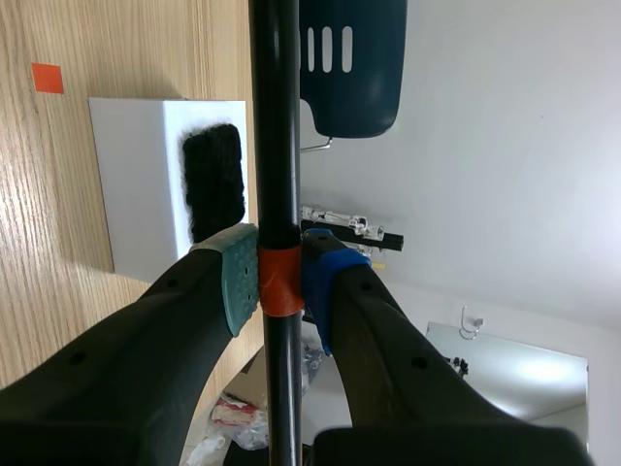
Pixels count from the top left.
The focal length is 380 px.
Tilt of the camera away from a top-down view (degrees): 69
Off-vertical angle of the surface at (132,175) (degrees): 1
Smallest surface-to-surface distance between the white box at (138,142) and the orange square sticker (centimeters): 2.0
